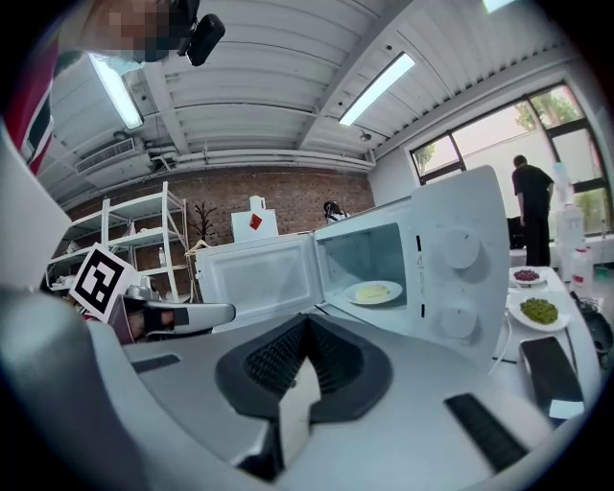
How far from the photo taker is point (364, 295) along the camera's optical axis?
324mm

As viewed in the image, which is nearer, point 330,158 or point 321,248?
point 321,248

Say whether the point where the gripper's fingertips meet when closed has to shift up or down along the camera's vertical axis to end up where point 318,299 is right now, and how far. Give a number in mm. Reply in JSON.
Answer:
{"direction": "down", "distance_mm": 135}

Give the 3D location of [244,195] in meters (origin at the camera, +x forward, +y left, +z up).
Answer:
(2.085, 0.938, 0.683)

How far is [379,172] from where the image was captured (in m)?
2.783

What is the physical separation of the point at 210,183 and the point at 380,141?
3202mm

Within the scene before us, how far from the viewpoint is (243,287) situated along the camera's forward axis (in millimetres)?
363

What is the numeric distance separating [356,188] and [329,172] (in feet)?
2.261

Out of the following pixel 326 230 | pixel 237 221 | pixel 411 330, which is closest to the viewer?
pixel 411 330

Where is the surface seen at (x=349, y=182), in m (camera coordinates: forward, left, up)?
(2.876, -0.940, 1.201)

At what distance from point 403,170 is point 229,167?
3.113 meters

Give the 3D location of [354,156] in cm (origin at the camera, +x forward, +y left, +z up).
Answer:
(285.6, -108.8, 182.6)

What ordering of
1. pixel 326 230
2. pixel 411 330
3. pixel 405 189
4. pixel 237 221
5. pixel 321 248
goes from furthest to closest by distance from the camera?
pixel 405 189
pixel 237 221
pixel 321 248
pixel 326 230
pixel 411 330

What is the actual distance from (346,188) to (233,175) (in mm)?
2132

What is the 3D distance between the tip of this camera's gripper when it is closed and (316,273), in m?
0.338

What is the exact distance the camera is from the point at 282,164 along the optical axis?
2.303m

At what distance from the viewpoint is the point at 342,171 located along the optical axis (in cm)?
285.7

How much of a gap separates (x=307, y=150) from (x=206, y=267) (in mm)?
2778

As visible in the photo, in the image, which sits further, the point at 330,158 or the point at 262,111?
the point at 330,158

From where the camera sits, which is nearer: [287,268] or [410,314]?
[410,314]

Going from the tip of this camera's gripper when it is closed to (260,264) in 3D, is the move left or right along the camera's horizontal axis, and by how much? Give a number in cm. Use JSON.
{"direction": "left", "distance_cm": 11.6}

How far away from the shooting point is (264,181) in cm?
222.8

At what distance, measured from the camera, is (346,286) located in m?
0.465

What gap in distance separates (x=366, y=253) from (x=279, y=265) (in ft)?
1.071

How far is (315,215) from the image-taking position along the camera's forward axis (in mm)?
2477

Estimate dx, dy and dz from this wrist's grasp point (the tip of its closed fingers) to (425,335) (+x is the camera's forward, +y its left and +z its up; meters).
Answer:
(0.030, -0.165, -0.073)

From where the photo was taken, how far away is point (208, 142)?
1.743 m
